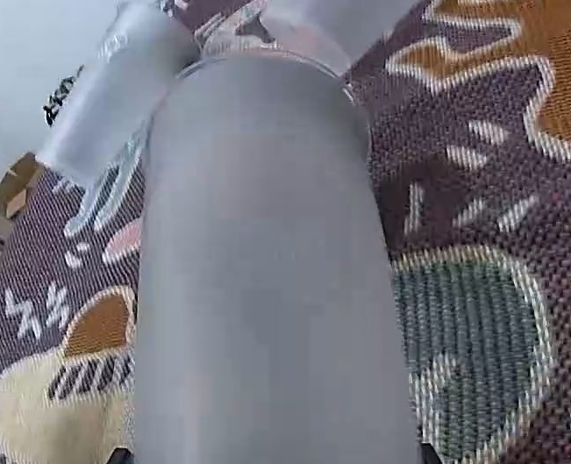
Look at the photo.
> Given the surface at (488, 49) and the surface at (21, 296), return the one closer to the camera.
The surface at (488, 49)
> Which is further into the scene, the surface at (274, 293) or the surface at (570, 142)?
The surface at (570, 142)
> Judge whether the surface at (282, 274) lies more than 20 centimetres away from the camera. Write 1 for yes and 0 for no.
0
> Looking at this photo, what's the depth of the surface at (27, 99)?
Around 229.5 centimetres
> Estimate how far from the lens the surface at (369, 105) is.
Around 26.2 centimetres
